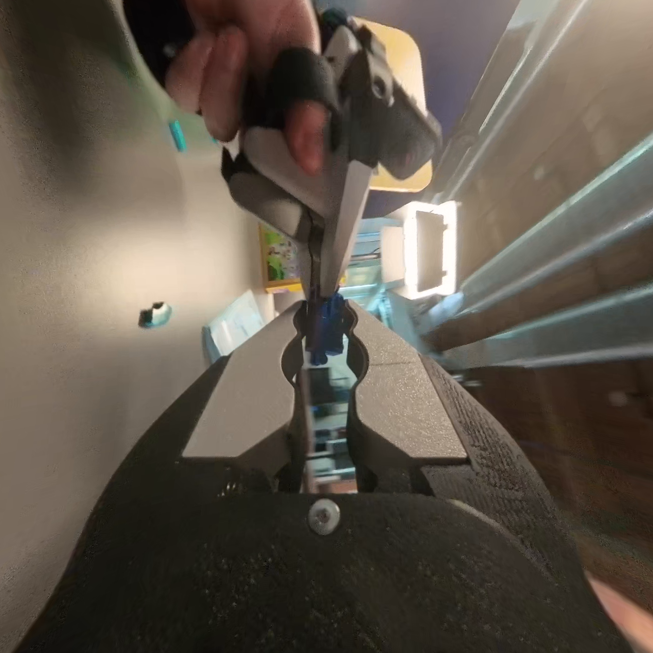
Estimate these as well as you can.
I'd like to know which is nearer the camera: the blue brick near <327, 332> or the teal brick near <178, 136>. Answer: blue brick
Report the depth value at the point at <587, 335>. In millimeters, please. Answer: 2030
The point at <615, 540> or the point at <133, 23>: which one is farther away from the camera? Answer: point at <615, 540>
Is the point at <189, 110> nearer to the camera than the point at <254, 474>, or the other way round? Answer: point at <254, 474>
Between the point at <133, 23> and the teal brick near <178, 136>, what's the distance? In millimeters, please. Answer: 65
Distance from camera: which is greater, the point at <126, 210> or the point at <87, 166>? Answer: point at <126, 210>
